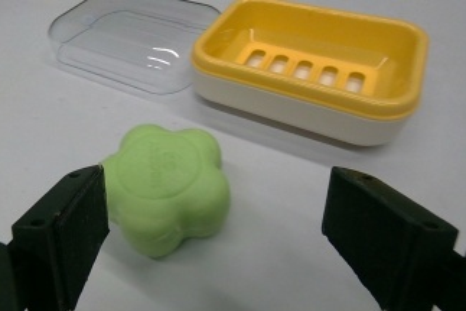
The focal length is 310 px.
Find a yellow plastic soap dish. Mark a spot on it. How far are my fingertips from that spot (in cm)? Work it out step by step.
Where the fingertips would meet: at (213, 191), depth ≈ 11.2 cm
Yellow plastic soap dish: at (313, 67), depth ≈ 21.8 cm
Forward = object depth - fingertip depth = 21.8 - 11.2 = 10.6 cm
Right of the fingertips ≈ 7.9 cm
Down from the fingertips ≈ -8.0 cm
Straight-line distance = √(forward² + right² + down²) = √(10.6² + 7.9² + (-8.0)²) = 15.5 cm
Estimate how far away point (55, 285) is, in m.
0.067
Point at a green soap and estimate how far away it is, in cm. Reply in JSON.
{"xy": [166, 181], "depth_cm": 13.5}
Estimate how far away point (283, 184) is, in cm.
17.2
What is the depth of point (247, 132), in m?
0.197
